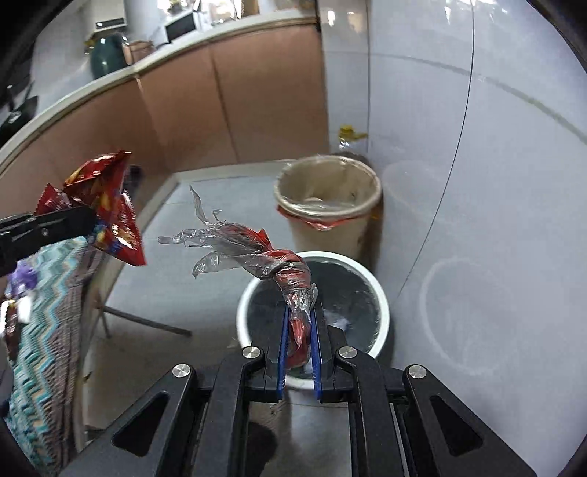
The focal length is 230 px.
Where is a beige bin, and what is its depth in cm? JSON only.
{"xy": [327, 197], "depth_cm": 70.9}
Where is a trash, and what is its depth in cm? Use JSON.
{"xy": [237, 246], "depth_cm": 13.5}
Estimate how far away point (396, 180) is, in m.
0.400
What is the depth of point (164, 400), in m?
0.050
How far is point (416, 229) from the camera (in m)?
0.297
